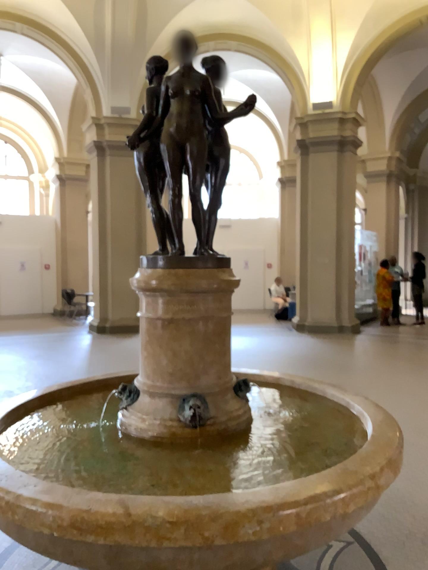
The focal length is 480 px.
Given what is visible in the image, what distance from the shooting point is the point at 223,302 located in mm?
2193

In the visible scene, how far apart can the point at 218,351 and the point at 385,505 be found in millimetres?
1671

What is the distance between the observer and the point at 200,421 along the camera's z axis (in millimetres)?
2088

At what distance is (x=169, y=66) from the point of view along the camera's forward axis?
7.45 ft

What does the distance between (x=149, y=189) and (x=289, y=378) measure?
1482 mm

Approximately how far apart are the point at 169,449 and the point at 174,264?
32.7 inches

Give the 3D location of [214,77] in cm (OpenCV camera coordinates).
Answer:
(0, -102, 236)

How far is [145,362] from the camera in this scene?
219 centimetres

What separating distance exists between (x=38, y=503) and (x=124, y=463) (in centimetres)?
65

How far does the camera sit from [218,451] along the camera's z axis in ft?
7.14

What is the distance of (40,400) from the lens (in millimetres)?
2592

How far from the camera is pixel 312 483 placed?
155cm

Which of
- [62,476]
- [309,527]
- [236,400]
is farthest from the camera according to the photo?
[236,400]

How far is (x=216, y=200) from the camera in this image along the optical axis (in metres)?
2.35

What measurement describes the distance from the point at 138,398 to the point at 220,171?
1.16 meters

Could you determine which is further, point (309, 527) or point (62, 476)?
point (62, 476)

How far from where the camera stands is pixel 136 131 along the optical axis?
2.17 m

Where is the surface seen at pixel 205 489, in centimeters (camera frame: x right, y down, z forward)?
(-4, 85, 196)

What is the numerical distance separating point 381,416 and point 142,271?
127 centimetres

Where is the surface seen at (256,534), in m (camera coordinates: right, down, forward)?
(0.12, 0.75, 1.42)

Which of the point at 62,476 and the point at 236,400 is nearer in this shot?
the point at 62,476

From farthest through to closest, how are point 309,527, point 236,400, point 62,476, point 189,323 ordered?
point 236,400, point 189,323, point 62,476, point 309,527
